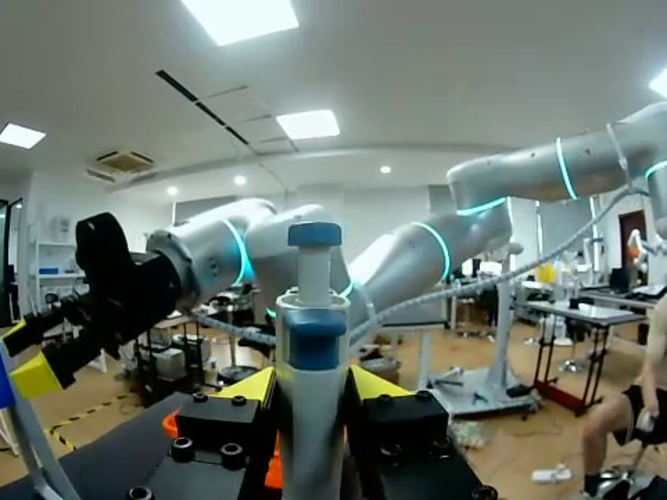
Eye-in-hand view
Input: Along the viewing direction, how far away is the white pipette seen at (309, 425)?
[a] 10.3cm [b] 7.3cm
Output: a
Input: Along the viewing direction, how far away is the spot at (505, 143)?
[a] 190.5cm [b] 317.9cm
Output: b
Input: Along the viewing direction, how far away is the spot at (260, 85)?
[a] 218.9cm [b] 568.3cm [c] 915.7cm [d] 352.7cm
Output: a
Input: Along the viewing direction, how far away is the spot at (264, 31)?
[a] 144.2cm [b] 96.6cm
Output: a
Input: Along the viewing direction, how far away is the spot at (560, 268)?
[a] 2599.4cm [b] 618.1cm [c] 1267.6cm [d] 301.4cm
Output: d
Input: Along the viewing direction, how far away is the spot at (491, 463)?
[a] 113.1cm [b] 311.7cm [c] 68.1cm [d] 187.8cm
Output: a
